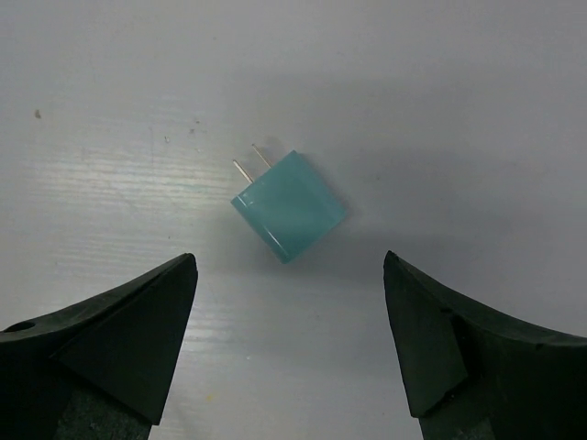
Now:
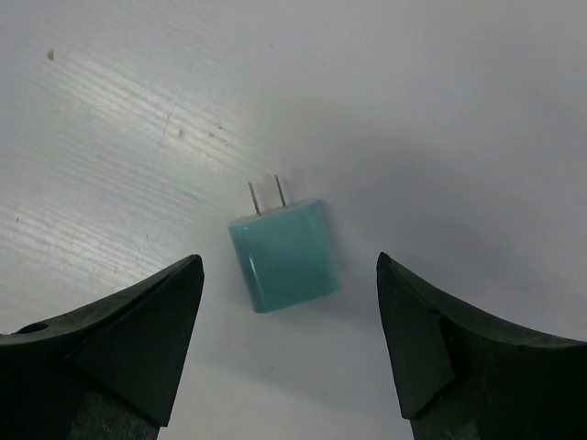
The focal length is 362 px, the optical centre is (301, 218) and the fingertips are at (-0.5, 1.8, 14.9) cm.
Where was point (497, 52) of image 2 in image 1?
out of view
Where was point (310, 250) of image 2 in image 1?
[305, 193]
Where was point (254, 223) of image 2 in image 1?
[249, 185]
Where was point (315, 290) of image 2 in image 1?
[323, 225]
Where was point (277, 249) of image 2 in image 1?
[277, 201]
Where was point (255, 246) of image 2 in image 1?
[259, 208]
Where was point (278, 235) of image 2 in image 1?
[273, 188]
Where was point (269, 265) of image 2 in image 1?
[277, 220]
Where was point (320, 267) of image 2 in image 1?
[319, 205]
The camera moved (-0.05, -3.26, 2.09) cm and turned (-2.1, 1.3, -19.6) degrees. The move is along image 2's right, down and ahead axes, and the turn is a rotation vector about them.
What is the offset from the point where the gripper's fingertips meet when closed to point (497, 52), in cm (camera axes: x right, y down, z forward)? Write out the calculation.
Same point in image 1: out of view, so can't triangulate
Depth ~ 17.1 cm
Right of the camera ~ 9.4 cm
Down from the camera ~ -7.9 cm
From the fingertips = (right, down, depth) - fingertips = (9.4, -7.9, 17.1) - (-0.5, 1.8, 14.9) = (9.9, -9.7, 2.2) cm
Is that point where the fingertips would close? no
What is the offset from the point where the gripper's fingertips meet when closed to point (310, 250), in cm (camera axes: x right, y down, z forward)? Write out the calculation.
Same point in image 1: (305, 193)
Lens distortion: small
With the camera's turn undone = (305, 193) rotated by (2.1, -1.3, 19.6) degrees = (307, 181)
Disparity in y = 181 - 250 = -69 px
Pixels from centre = 181 - 218 = -37 px
Depth = (focal length * move down - pixels from centre * move ahead) / disparity = (362 * (-3.26) - (-37) * 2.09) / (-69) = (-1180.12 - (-77.33)) / (-69) = -1102.79 / (-69) = 16.0 cm
Right of the camera = (x - centre x) * depth / focal length = (310 - 301) * 16.0 / 362 = 0.4 cm
Down from the camera = (y - centre y) * depth / focal length = (250 - 218) * 16.0 / 362 = 1.4 cm
From the fingertips = (right, down, depth) - fingertips = (0.4, 1.4, 16.0) - (-0.5, 1.8, 14.9) = (0.9, -0.4, 1.1) cm
Is that point where the fingertips would close? maybe
